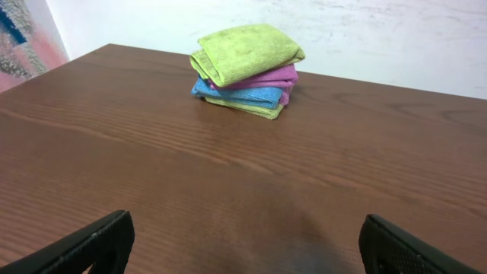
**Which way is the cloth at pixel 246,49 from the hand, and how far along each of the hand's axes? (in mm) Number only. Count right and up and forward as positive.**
+1, +24, +345

